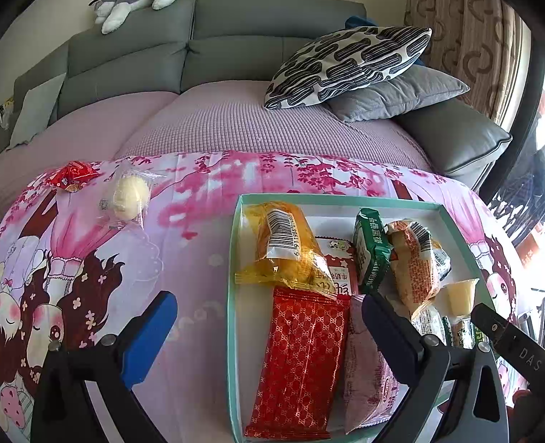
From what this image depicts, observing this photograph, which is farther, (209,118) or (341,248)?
(209,118)

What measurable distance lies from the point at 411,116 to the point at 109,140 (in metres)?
0.795

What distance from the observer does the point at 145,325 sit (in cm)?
7.3

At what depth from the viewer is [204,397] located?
12.2 centimetres

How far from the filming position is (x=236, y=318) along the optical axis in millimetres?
165

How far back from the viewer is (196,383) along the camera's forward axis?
128 millimetres

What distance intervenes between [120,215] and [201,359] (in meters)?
0.180

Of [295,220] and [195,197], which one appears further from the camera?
[195,197]

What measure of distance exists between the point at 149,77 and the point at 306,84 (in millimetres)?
706

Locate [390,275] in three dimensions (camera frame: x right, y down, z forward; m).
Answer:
(0.119, 0.053, 0.193)

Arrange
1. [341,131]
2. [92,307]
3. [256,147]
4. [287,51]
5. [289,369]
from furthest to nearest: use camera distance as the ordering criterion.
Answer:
[287,51] → [341,131] → [256,147] → [92,307] → [289,369]

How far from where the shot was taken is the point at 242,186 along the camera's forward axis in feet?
0.917

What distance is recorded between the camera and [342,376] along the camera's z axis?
12.4 cm

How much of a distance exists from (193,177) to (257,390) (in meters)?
0.262

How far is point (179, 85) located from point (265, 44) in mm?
387

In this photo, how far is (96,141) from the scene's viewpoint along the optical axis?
1.363ft

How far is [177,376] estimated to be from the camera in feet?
0.424

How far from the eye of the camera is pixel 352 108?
1.390ft

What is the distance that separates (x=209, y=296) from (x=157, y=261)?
6.7cm

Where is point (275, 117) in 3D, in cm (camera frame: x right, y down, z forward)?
(0.7, -21.4, 42.0)

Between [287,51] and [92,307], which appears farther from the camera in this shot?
[287,51]

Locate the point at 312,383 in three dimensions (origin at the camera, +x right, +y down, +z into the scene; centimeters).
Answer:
(2.8, 11.0, 12.0)

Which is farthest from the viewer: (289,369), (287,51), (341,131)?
(287,51)
